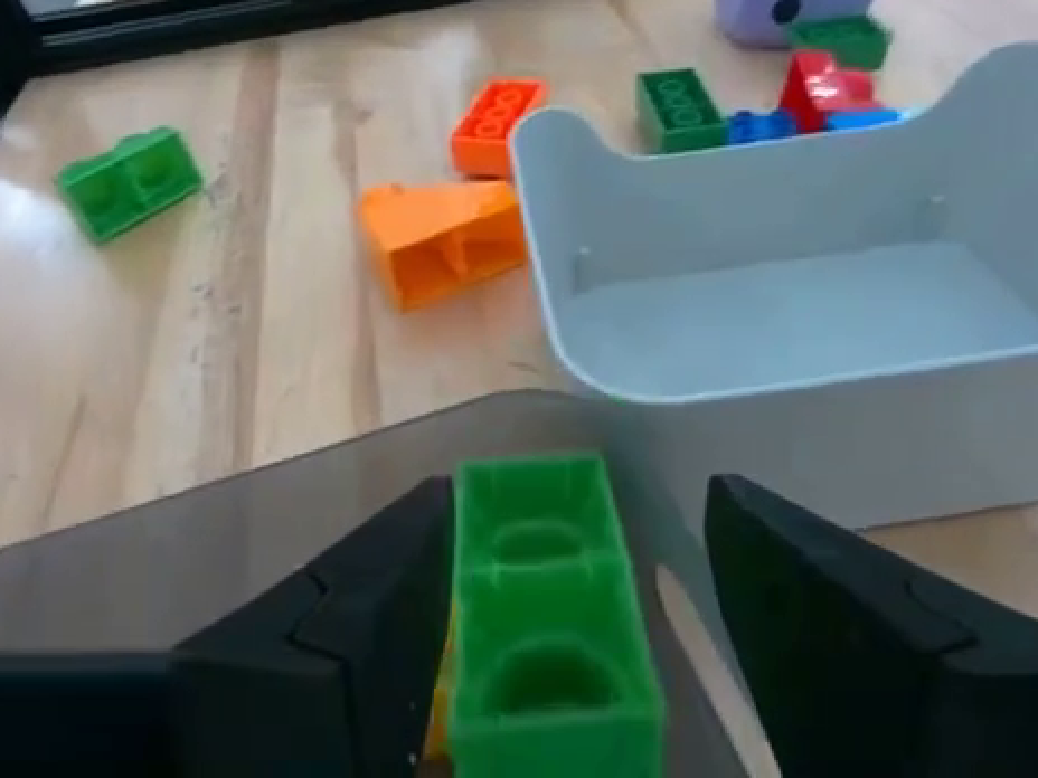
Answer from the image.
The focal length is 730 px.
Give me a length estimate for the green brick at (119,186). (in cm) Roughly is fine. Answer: 6 cm
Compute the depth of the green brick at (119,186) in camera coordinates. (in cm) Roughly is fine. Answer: 36 cm
